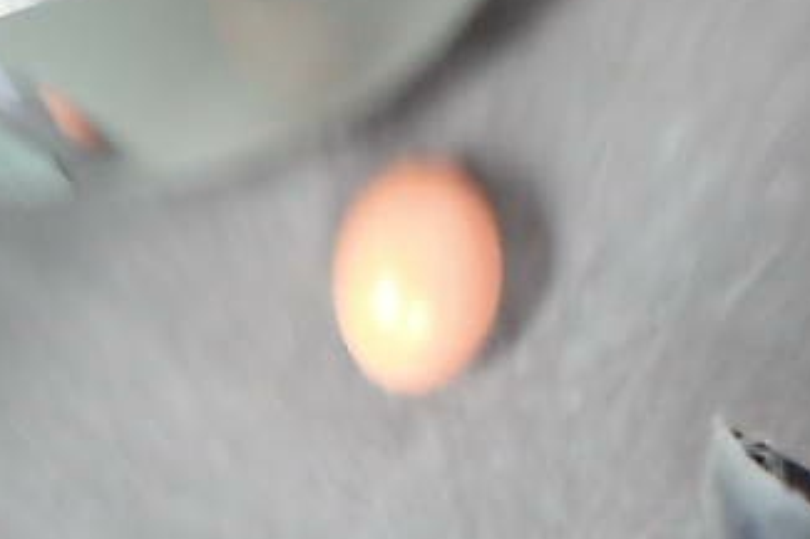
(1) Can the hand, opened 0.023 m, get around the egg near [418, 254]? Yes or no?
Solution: No.
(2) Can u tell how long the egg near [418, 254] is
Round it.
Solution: Approx. 0.06 m.
